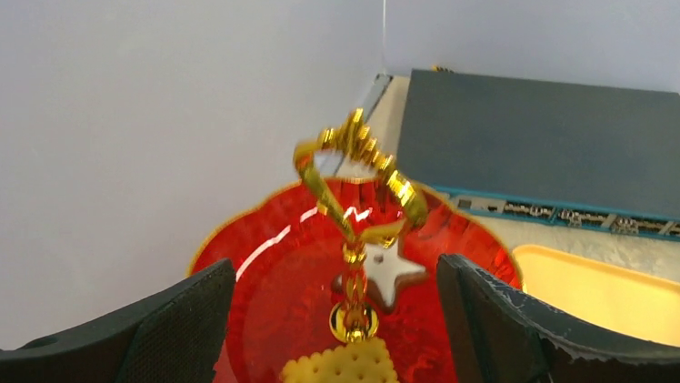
Which side would I find the star biscuit located at (391, 272) on relative to my fingers, left or right?
A) left
B) right
Answer:
B) right
Along the gripper's pointing direction, how far is the fingertip plane from the star biscuit located at (391, 272)?
A) 2.4 centimetres
B) 9.4 centimetres
C) 4.7 centimetres
Answer:
A) 2.4 centimetres
How far would my fingertips travel in a straight line to get to the square cracker located at (342, 377)?
A) 2.8 centimetres
B) 9.2 centimetres
C) 5.0 centimetres
D) 16.6 centimetres
Answer:
C) 5.0 centimetres
